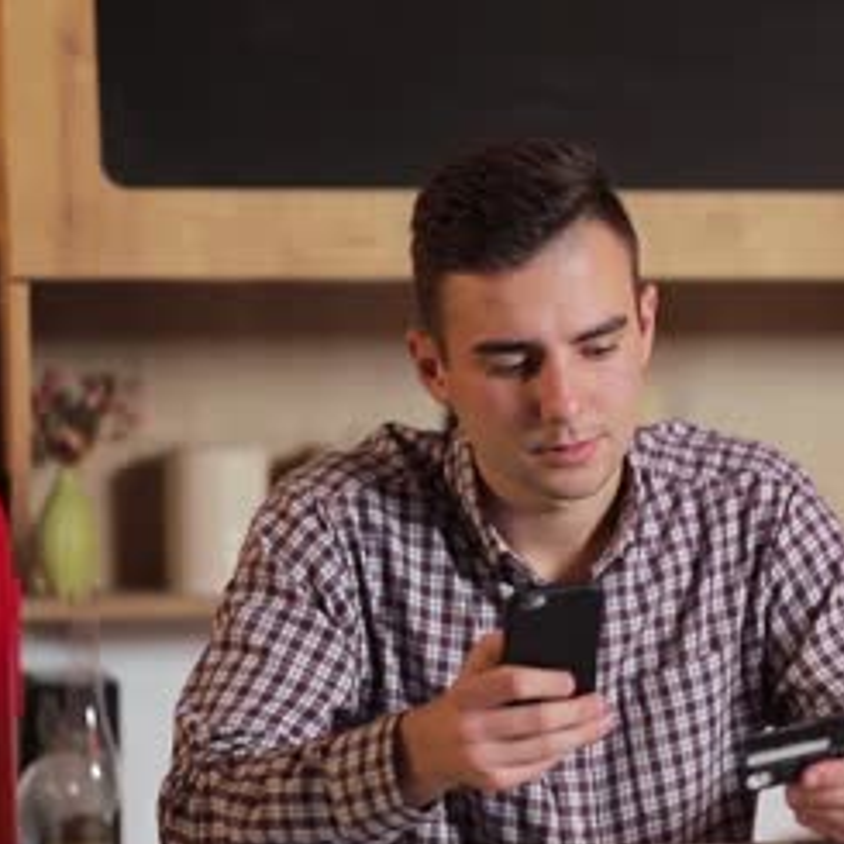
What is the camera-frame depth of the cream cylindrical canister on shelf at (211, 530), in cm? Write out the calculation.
Edges: (215, 446), (215, 596)
Physical size across the view: about 18.1 cm
Apparent size = 596 - 446 = 150 px
Focal length: about 2700 px
Distance = focal length * physical size / apparent size = 2700 * 18.1 / 150 = 325.8 cm
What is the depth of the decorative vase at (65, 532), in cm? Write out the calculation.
Edges: (65, 465), (71, 600)
Physical size across the view: about 15.7 cm
Apparent size = sqrt((71 - 65)^2 + (600 - 465)^2) = 135 px
Distance = focal length * physical size / apparent size = 2700 * 15.7 / 135 = 314.0 cm
